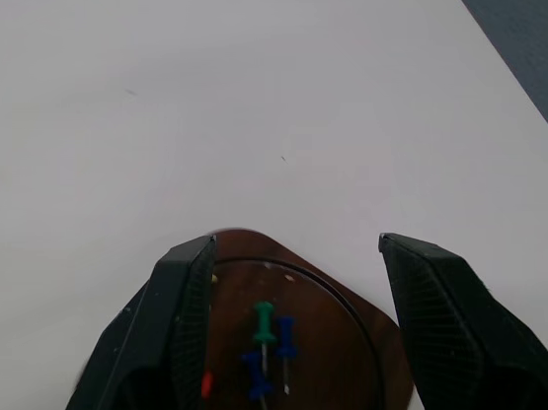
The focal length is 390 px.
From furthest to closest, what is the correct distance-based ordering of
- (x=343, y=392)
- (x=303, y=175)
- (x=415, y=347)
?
1. (x=303, y=175)
2. (x=343, y=392)
3. (x=415, y=347)

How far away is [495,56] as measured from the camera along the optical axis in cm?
30.0

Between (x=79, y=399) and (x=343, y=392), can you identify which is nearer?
(x=79, y=399)

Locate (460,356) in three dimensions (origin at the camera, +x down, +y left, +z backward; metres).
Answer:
(0.025, -0.031, -0.064)

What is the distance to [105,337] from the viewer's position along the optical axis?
66 millimetres

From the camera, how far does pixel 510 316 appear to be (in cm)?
6.7

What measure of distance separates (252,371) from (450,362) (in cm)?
8.0

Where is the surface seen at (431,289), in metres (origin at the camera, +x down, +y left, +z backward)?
(0.016, -0.030, -0.074)

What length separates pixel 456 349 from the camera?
0.07m

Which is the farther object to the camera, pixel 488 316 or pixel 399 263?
pixel 399 263

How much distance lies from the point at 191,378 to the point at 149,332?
0.02 meters

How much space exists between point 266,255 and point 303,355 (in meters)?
0.04

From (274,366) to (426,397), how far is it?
6.7cm

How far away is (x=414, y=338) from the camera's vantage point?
83 millimetres

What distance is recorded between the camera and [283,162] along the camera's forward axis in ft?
0.64

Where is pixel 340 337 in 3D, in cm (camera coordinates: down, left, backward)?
(4.9, -2.4, -14.2)

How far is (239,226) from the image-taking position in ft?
0.55

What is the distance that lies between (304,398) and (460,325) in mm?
84

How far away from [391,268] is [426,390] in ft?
0.10

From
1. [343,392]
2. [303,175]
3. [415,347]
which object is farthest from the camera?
[303,175]

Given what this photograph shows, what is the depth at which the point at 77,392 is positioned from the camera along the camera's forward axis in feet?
0.19

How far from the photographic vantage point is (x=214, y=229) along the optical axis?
16.5 centimetres
